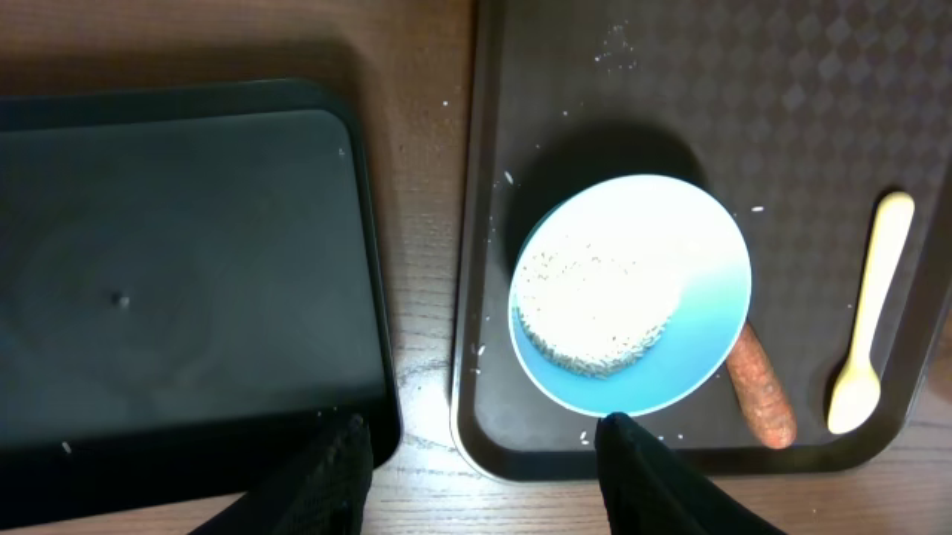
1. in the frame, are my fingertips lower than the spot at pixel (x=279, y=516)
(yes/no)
no
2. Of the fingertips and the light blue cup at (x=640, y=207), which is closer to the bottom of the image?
the fingertips
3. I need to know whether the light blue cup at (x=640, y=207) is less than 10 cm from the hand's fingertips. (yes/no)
no
